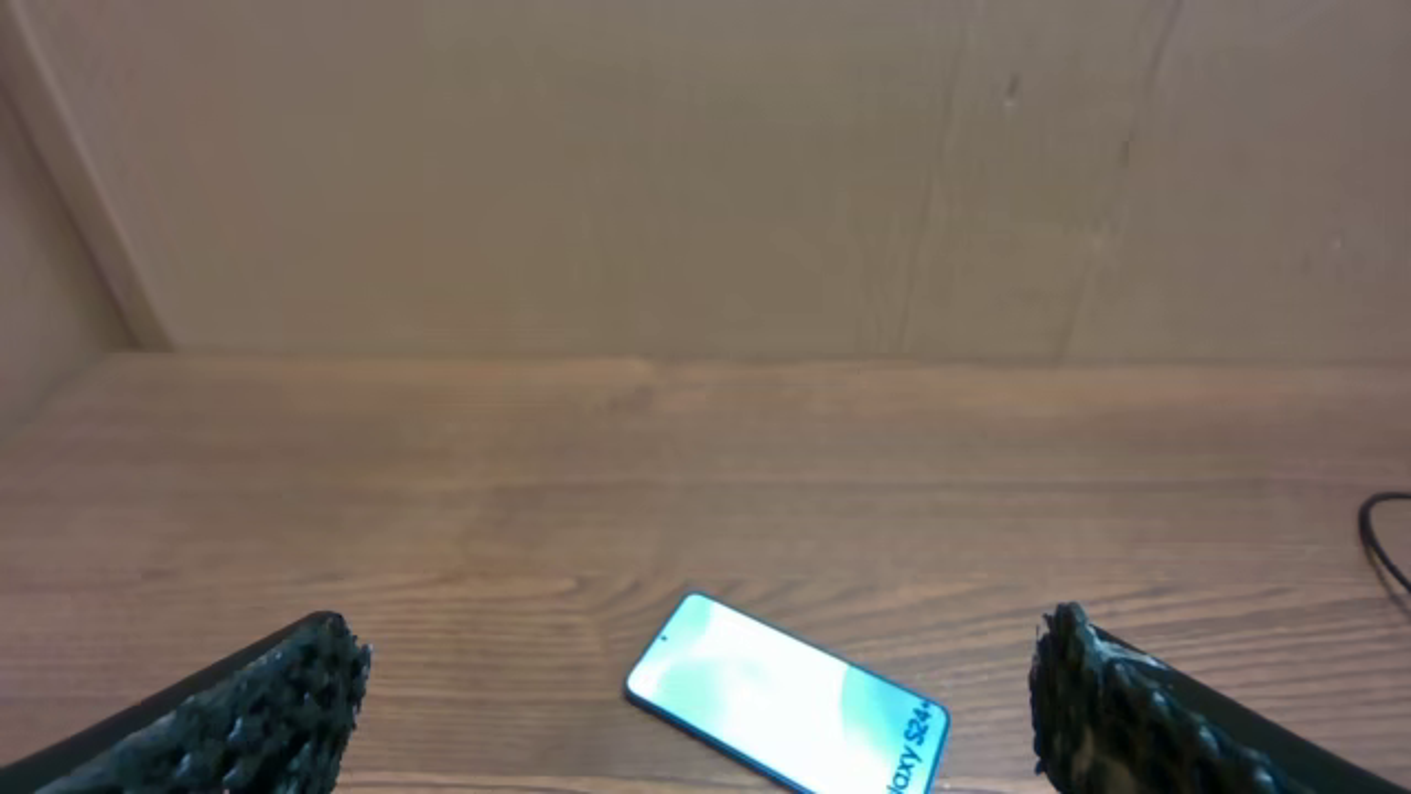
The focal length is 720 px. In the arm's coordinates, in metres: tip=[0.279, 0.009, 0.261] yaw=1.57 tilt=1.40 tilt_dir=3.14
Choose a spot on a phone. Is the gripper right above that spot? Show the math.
Phone: pixel (788, 695)
Going straight down, the gripper lands: below the picture
Error right in the picture ≈ 0.047 m
Error up in the picture ≈ 0.154 m
Picture right, in the arm's axes = (cos(yaw), sin(yaw)) = (cos(1.57), sin(1.57)) = (0.001, 1.000)
Picture up, in the arm's axes = (-sin(yaw), cos(yaw)) = (-1.000, 0.001)
Move = error right × picture right + error up × picture up = 0.047 × (0.001, 1.000) + 0.154 × (-1.000, 0.001) = (-0.154, 0.047) m
New position = tip + move = (0.279, 0.009) + (-0.154, 0.047) = (0.125, 0.056) m
Length of the move = √((-0.154)² + 0.047²) = 0.161 m
Lined up (within 0.02 m)? 0.161 ≥ 0.02, so no
